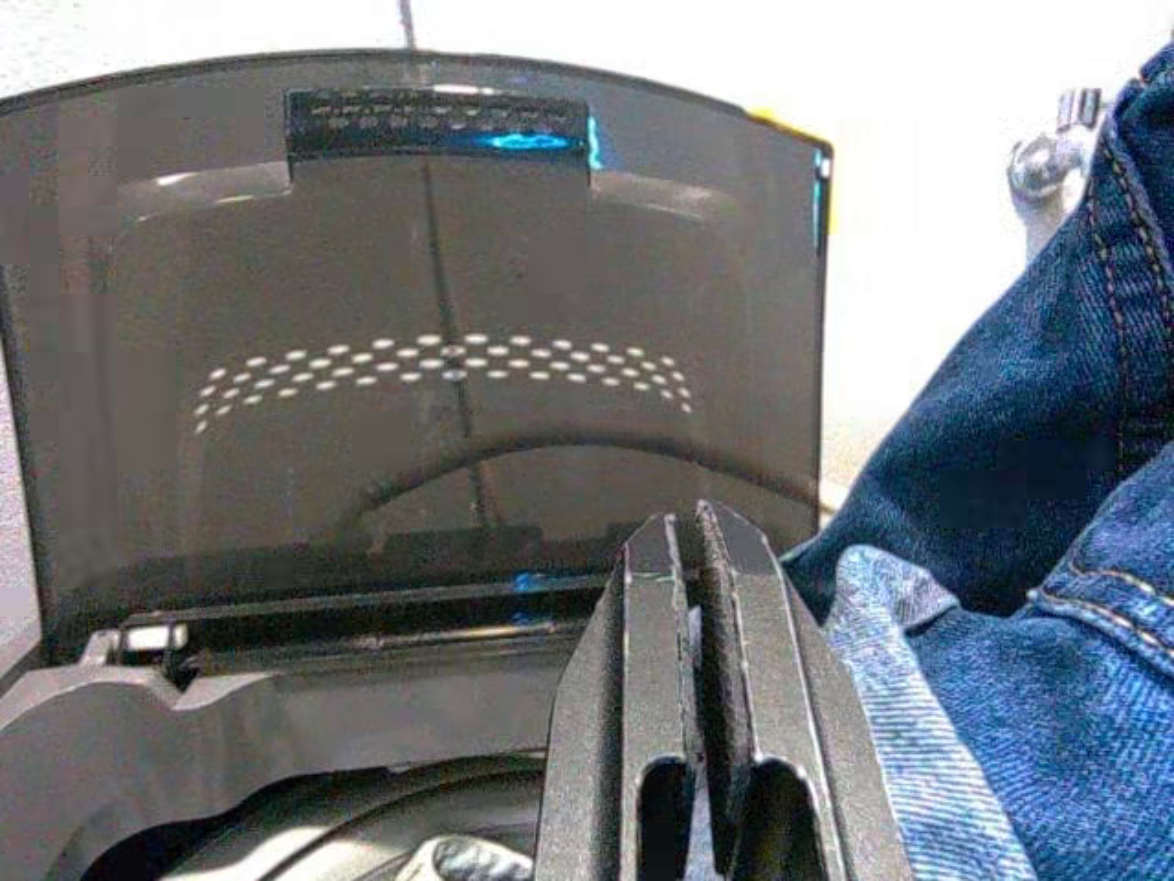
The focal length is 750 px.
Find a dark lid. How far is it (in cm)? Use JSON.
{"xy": [369, 322], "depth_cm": 38.5}
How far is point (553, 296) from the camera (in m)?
0.400
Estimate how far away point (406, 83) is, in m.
0.363
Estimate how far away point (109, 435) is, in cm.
36.9
